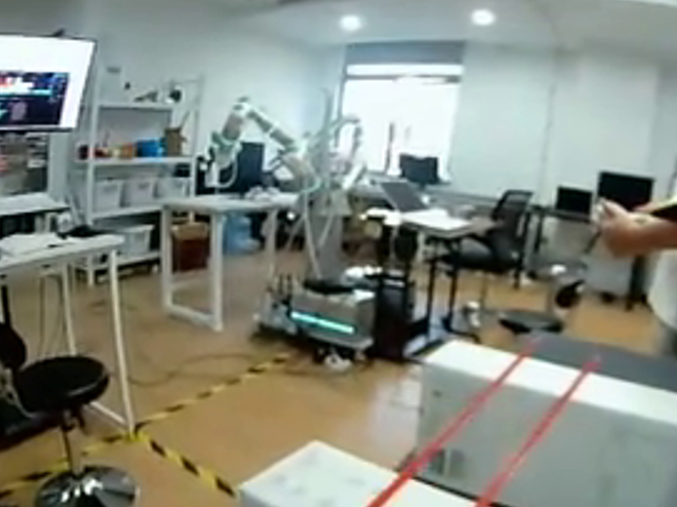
The z-distance from the camera to point (403, 368) is 2.67 m.
Of the two, point (503, 56) and point (338, 363), the farther is point (503, 56).
From the viewpoint of this photo, point (88, 133) is 4.01 m away.
From where the picture was taken, point (103, 298) is about 3.74 m away.
